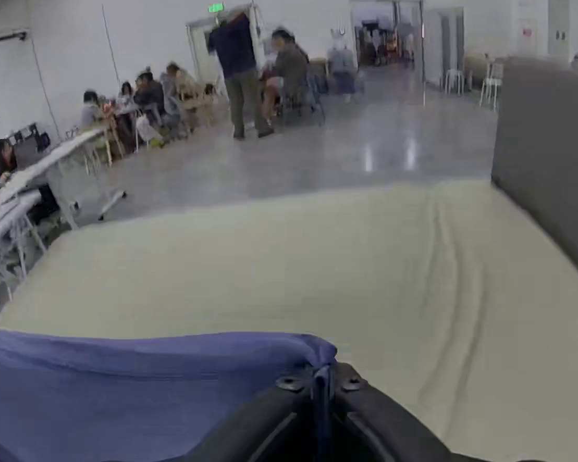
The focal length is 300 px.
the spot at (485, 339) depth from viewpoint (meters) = 0.48
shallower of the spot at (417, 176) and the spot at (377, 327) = spot at (377, 327)
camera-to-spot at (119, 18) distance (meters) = 4.93
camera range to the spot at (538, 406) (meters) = 0.33
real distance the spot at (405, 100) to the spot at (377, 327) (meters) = 5.17
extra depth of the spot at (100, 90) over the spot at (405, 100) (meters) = 1.19
